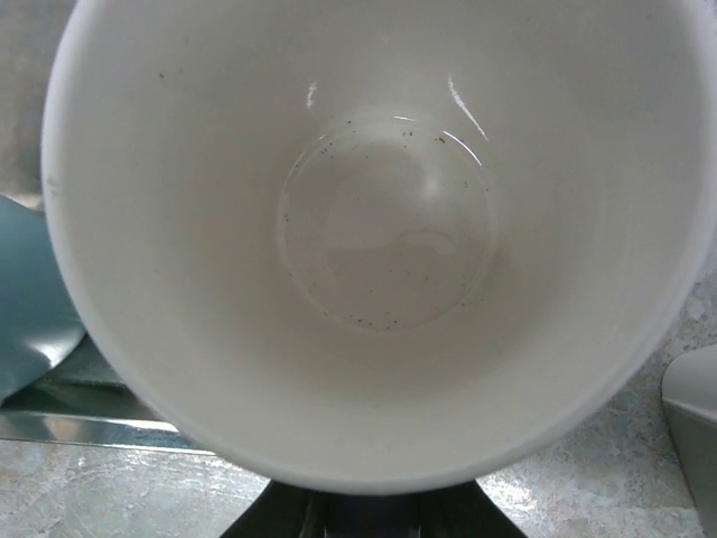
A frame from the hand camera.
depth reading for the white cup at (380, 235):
14.0 cm.
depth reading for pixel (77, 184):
6.0 cm.
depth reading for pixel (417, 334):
13.3 cm.
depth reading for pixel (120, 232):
6.6 cm.
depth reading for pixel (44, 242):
14.9 cm.
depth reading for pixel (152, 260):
7.1 cm.
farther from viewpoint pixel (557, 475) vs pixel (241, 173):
Pixel (557, 475).
